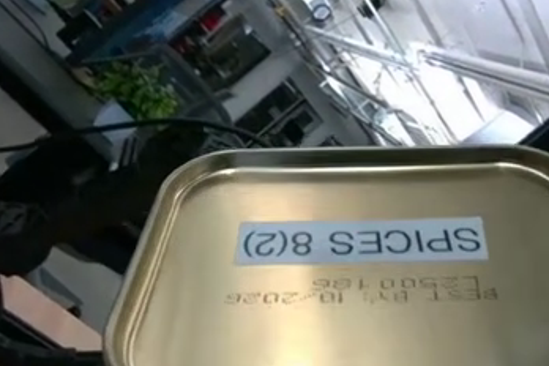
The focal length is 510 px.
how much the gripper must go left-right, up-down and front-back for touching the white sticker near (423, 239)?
right by 0.6 centimetres / up by 2.8 centimetres / back by 2.4 centimetres

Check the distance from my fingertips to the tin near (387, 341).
around 4.2 centimetres

